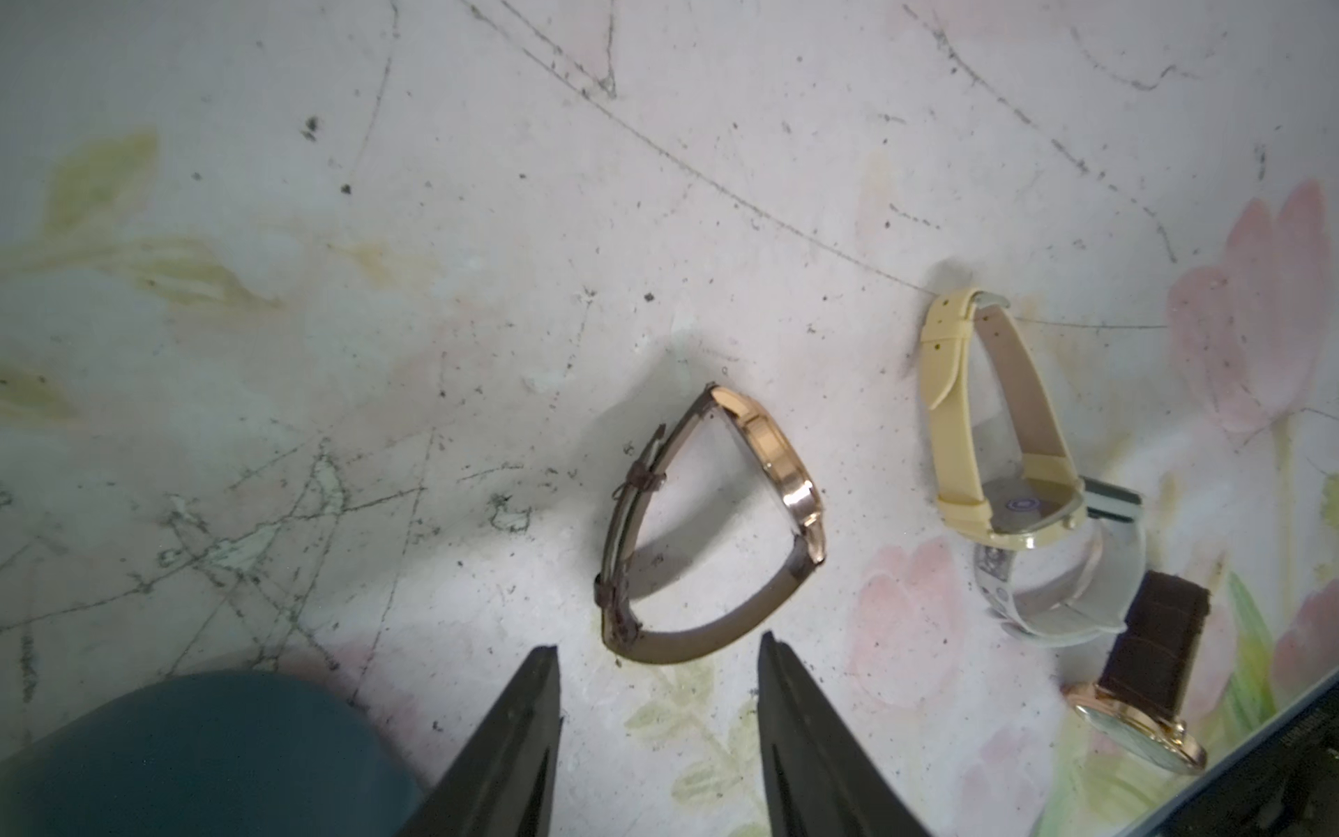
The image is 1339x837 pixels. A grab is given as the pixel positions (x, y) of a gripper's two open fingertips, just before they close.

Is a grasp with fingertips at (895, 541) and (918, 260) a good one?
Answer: No

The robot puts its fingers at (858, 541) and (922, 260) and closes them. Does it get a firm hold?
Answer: No

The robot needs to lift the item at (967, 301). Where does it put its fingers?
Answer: [[886, 462], [1065, 400]]

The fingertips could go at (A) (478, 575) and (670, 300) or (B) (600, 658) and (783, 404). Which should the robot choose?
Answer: B

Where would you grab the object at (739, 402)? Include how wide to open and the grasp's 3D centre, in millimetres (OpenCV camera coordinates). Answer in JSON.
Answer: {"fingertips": [[573, 641], [801, 430]], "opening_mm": 90, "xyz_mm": [9, 35, 141]}

